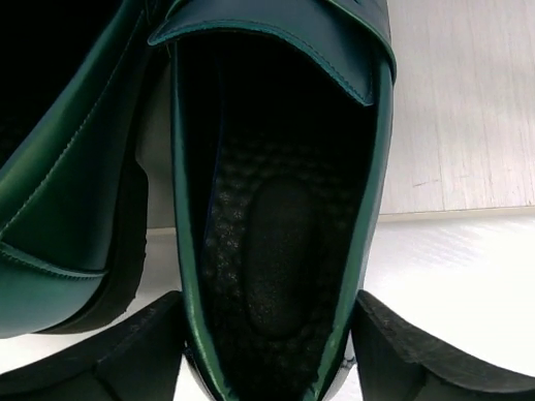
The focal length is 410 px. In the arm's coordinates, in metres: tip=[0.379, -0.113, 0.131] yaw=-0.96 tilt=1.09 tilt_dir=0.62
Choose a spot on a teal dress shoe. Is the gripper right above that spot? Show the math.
Teal dress shoe: pixel (282, 85)
Where the gripper would land: (270, 301)
Gap right in the image ≈ 0.007 m
Gap up in the image ≈ 0.092 m
Image right, in the arm's axes = (cos(yaw), sin(yaw)) = (cos(-0.96), sin(-0.96)) = (0.574, -0.819)
Image up, in the arm's axes = (-sin(yaw), cos(yaw)) = (0.819, 0.574)
Move = gap right × image right + gap up × image up = 0.007 × (0.574, -0.819) + 0.092 × (0.819, 0.574) = (0.079, 0.047) m
Target = tip + move = (0.379, -0.113) + (0.079, 0.047) = (0.458, -0.066) m
Distance to move = √(0.079² + 0.047²) = 0.092 m
Lined up (within 0.02 m)? 0.092 ≥ 0.02, so no
